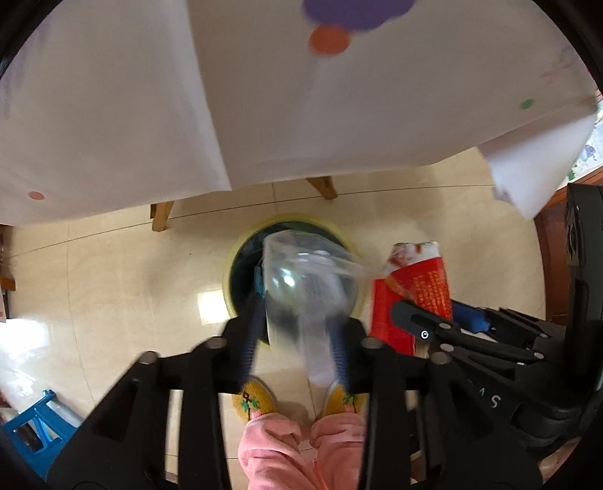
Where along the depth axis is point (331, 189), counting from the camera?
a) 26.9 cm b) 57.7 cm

b)

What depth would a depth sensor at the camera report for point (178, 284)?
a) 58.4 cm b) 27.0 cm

a)

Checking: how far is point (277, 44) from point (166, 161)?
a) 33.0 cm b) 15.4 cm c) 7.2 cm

c)

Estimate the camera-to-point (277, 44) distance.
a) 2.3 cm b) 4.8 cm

b)

